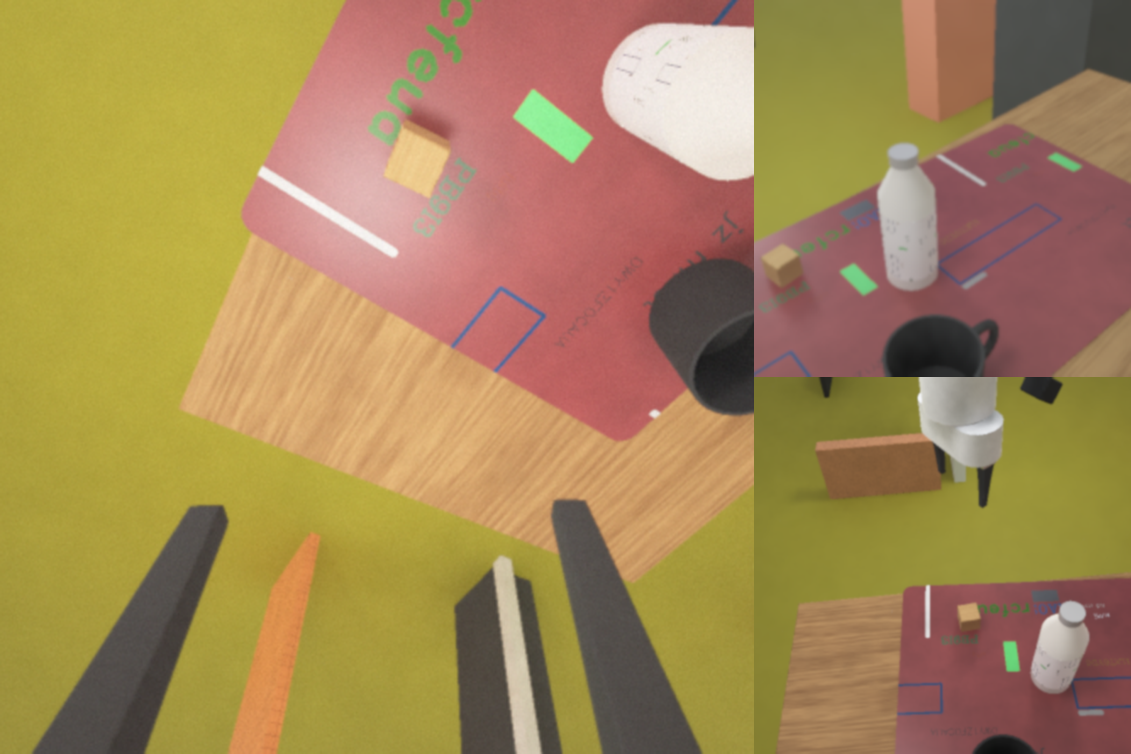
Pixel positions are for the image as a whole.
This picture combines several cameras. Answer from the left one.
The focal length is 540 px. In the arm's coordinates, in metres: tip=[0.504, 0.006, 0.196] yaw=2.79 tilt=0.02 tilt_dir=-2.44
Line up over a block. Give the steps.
Block: at (417, 158)
Spot straight below the gripper: (413, 182)
Offset right in the picture: about 0.003 m
Offset up in the picture: about 0.015 m
Picture right, in the arm's axes = (cos(yaw), sin(yaw)) = (cos(2.79), sin(2.79)) = (-0.939, 0.344)
Picture up, in the arm's axes = (-sin(yaw), cos(yaw)) = (-0.344, -0.939)
Move = offset right * picture right + offset up * picture up = 0.003 * (-0.939, 0.344) + 0.015 * (-0.344, -0.939) = (-0.008, -0.013) m
New position = tip + move = (0.504, 0.006) + (-0.008, -0.013) = (0.496, -0.007) m
Length of the move = sqrt((-0.008)^2 + (-0.013)^2) = 0.015 m
Lined up before the move (within 0.02 m)? 0.015 < 0.02, so yes
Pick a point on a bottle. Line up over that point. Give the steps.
Bottle: at (730, 100)
Spot straight below the gripper: (413, 182)
Offset right in the picture: about 0.130 m
Offset up in the picture: about 0.059 m
Picture right, in the arm's axes = (cos(yaw), sin(yaw)) = (cos(2.79), sin(2.79)) = (-0.939, 0.344)
Picture up, in the arm's axes = (-sin(yaw), cos(yaw)) = (-0.344, -0.939)
Move = offset right * picture right + offset up * picture up = 0.130 * (-0.939, 0.344) + 0.059 * (-0.344, -0.939) = (-0.142, -0.011) m
New position = tip + move = (0.504, 0.006) + (-0.142, -0.011) = (0.362, -0.005) m
Length of the move = sqrt((-0.142)^2 + (-0.011)^2) = 0.142 m
Lined up before the move (within 0.02 m)? 0.142 >= 0.02, so no
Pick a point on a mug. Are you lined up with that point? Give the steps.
Mug: at (750, 346)
Spot straight below the gripper: (413, 182)
Offset right in the picture: about 0.257 m
Offset up in the picture: about -0.132 m
Picture right, in the arm's axes = (cos(yaw), sin(yaw)) = (cos(2.79), sin(2.79)) = (-0.939, 0.344)
Picture up, in the arm's axes = (-sin(yaw), cos(yaw)) = (-0.344, -0.939)
Move = offset right * picture right + offset up * picture up = 0.257 * (-0.939, 0.344) + (-0.132) * (-0.344, -0.939) = (-0.196, 0.212) m
New position = tip + move = (0.504, 0.006) + (-0.196, 0.212) = (0.308, 0.218) m
Length of the move = sqrt((-0.196)^2 + 0.212^2) = 0.289 m
Lined up (within 0.02 m)? 0.289 >= 0.02, so no
